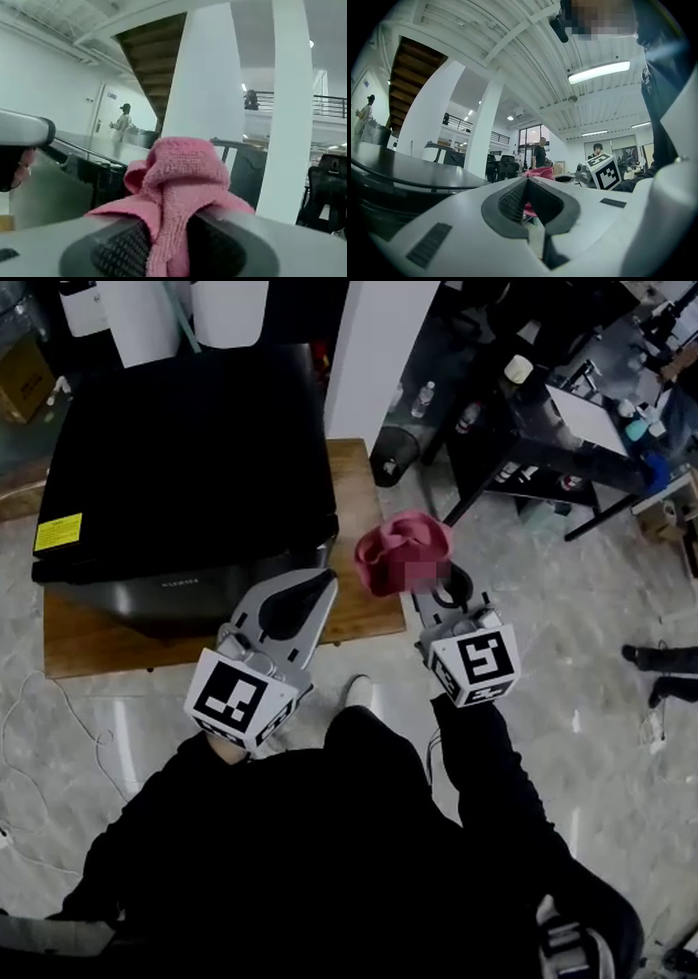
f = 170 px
Is the spot at <88, 59> further away from the camera than the spot at <27, 79>?
Answer: yes
Is the spot at <292, 153> further away from the camera than the spot at <169, 9>?
Answer: no
Is the spot at <22, 83> further away from the camera than the spot at <181, 74>?
Answer: yes
depth from camera for the spot at <187, 104>
Use m.
Answer: 1.60
How far would I have to move to get from the spot at <27, 79> to the spot at <88, 59> in a straight line (m)?
Answer: 1.26
How long would a straight line from the spot at <181, 74> to the spot at <292, 153> be (m)?
Answer: 1.12
